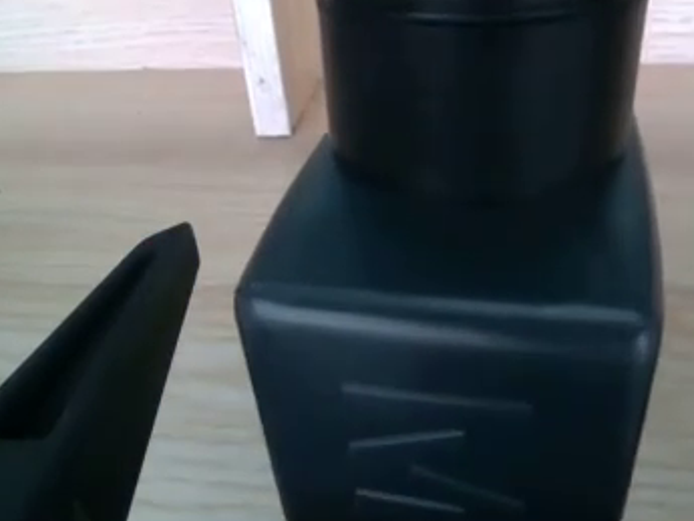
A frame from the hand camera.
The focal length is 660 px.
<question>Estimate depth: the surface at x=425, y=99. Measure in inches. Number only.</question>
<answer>2.5</answer>
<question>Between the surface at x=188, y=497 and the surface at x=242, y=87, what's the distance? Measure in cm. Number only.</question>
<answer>27.9</answer>
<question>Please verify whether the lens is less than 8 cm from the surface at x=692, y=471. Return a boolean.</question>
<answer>false</answer>
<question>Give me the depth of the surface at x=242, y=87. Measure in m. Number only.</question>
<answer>0.389</answer>
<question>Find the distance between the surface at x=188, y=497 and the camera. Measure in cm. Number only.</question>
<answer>16.1</answer>
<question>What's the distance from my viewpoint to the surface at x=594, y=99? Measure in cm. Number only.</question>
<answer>6.5</answer>
